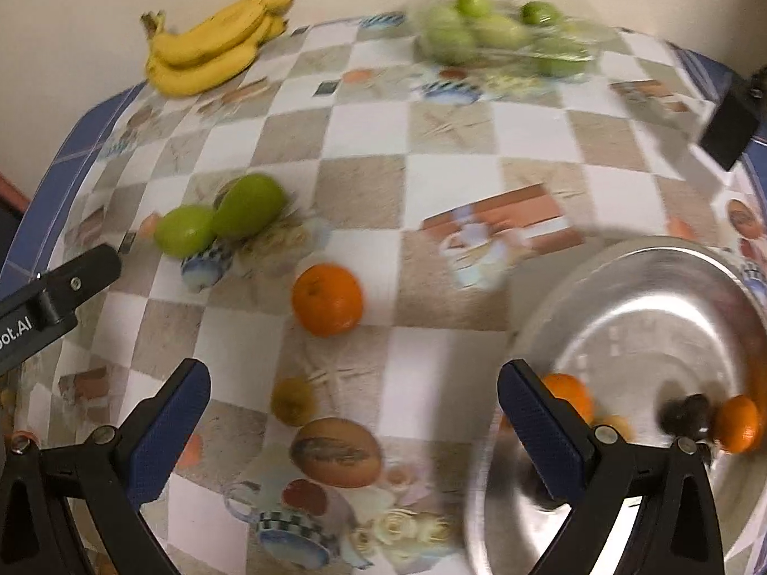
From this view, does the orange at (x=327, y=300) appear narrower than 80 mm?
Yep.
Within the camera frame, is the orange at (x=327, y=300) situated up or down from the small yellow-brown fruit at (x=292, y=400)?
up
